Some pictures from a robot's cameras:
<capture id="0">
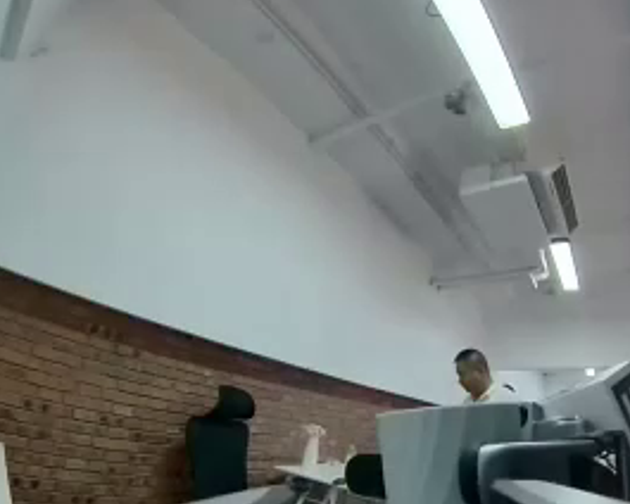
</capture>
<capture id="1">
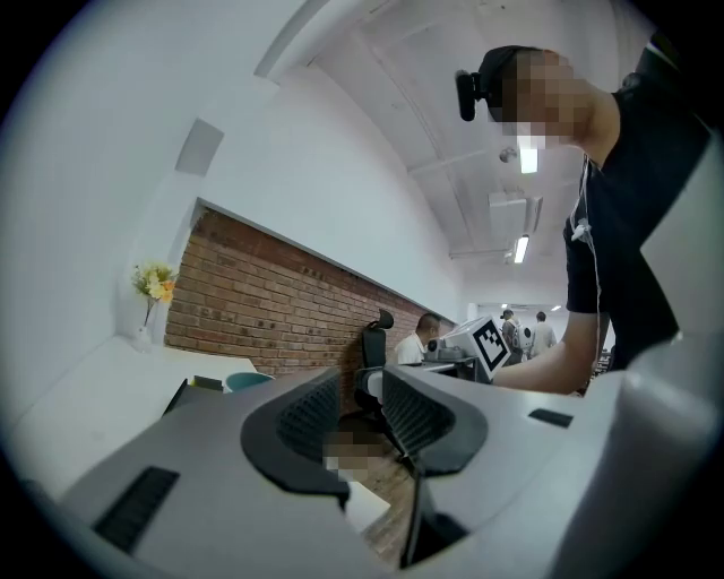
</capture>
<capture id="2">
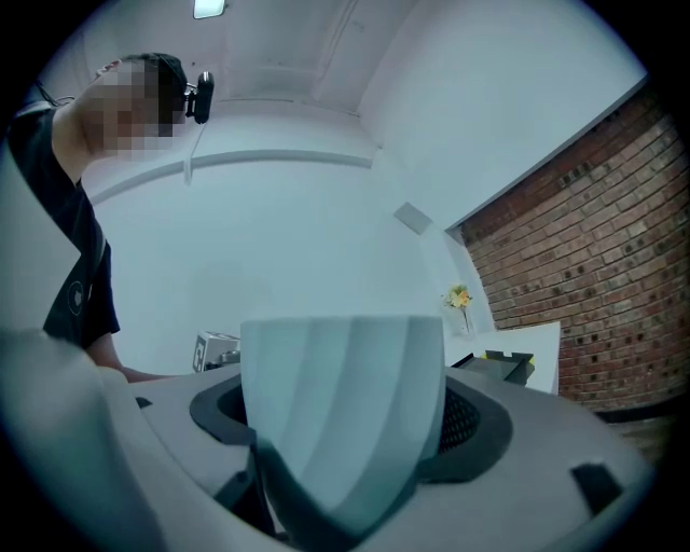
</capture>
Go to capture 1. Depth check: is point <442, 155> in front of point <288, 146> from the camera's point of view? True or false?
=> False.
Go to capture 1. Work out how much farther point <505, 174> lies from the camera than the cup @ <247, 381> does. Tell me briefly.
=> Estimated 1.44 m.
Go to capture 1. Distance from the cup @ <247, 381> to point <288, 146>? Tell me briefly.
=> Just about 1.18 m.
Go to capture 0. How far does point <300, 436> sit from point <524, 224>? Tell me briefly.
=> 2.28 m
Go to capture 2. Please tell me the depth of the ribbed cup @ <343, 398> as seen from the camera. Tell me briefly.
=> 0.06 m.
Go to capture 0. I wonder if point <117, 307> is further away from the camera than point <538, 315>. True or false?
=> False.
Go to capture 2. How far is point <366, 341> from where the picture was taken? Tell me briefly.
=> Roughly 0.06 m from the viewpoint.
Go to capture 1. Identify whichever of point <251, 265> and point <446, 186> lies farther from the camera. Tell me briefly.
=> Farther: point <446, 186>
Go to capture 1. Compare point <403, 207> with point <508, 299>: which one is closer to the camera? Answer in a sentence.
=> Point <403, 207> is in front.
